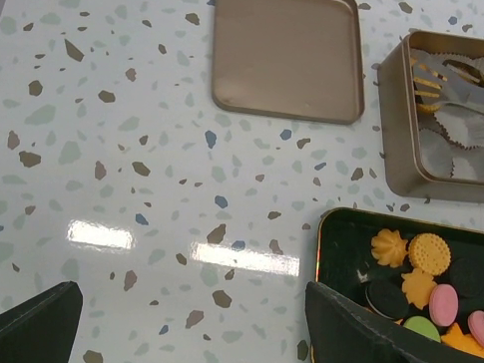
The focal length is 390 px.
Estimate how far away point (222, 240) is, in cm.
40.9
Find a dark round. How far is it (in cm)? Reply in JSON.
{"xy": [384, 297], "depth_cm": 39.4}
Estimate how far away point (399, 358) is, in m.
0.077
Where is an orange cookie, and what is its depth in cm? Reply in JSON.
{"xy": [418, 284], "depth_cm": 41.2}
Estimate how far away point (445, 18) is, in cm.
53.0
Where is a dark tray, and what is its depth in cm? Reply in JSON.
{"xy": [347, 264], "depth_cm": 42.1}
